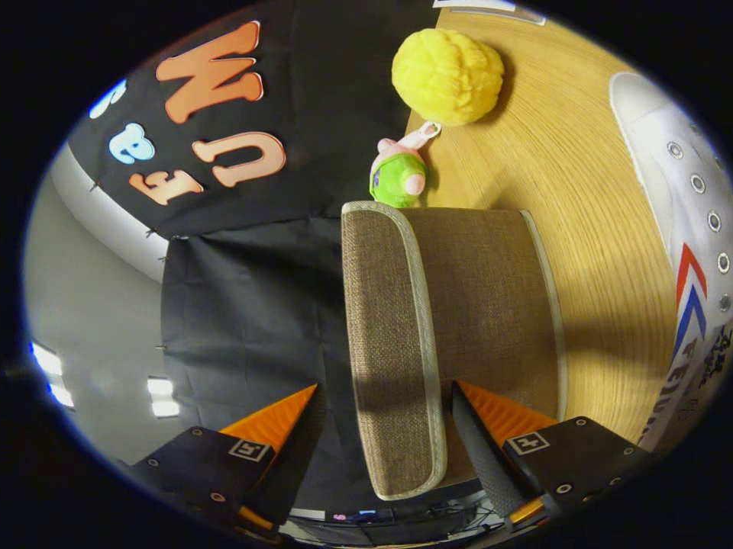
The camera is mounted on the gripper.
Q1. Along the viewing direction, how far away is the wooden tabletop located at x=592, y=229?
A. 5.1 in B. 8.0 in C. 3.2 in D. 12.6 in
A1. A. 5.1 in

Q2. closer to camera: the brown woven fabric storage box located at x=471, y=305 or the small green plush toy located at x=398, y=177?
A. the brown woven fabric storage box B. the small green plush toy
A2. A. the brown woven fabric storage box

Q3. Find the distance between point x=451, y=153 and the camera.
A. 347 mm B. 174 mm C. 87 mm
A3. A. 347 mm

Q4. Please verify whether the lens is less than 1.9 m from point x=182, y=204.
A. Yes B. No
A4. A. Yes

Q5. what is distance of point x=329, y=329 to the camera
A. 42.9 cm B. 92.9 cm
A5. B. 92.9 cm

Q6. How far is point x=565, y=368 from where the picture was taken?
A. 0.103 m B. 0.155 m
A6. B. 0.155 m

